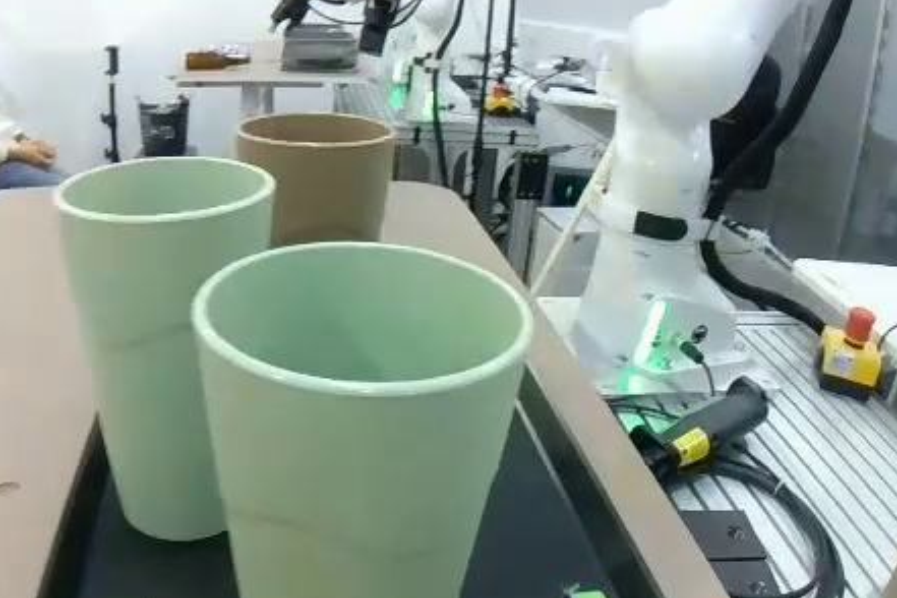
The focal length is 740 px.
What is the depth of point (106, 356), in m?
0.27
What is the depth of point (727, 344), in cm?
79.6
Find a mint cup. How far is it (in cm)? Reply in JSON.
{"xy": [365, 363], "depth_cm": 23.5}
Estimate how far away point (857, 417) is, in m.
0.74
